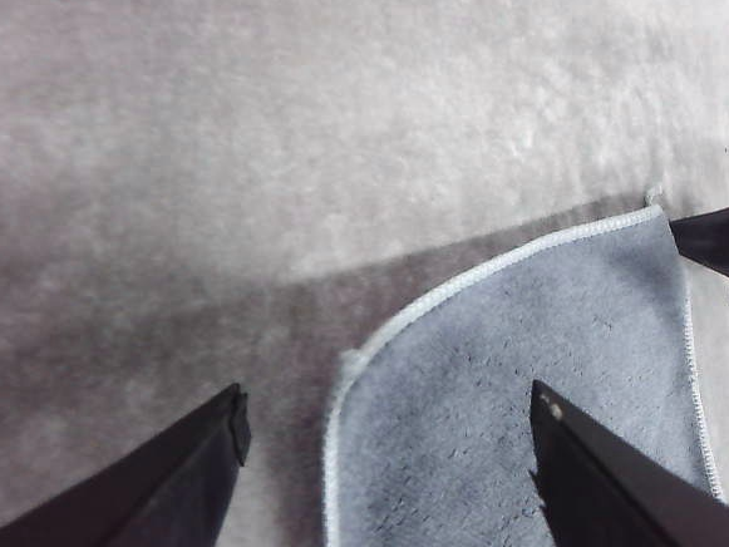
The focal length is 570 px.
At what distance from the camera does the point at column 286, row 424 appear, in inches?
The camera sees the point at column 286, row 424 at a depth of 6.0 inches.
Which is farther away in this picture, the point at column 53, row 166 or the point at column 538, row 198?
Comparing how far the point at column 53, row 166 and the point at column 538, row 198 are from the camera, the farther is the point at column 538, row 198.
How far is the point at column 200, row 106 from me, looking through this camera, in inches?
The estimated depth of the point at column 200, row 106 from the camera is 5.8 inches.
Of the two, the point at column 635, row 488 and the point at column 494, row 231, which is closest to the camera?
Looking at the point at column 635, row 488 and the point at column 494, row 231, the camera sits closer to the point at column 635, row 488.
Length of the straight line joining the point at column 494, row 231 and the point at column 538, row 198, in inches?
The point at column 538, row 198 lies at a distance from the point at column 494, row 231 of about 1.4 inches.
